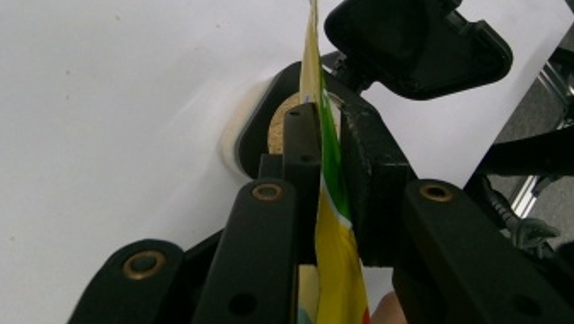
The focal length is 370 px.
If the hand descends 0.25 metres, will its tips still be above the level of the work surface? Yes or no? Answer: no
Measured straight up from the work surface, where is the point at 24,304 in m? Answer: 0.000
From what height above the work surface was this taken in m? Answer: 0.273
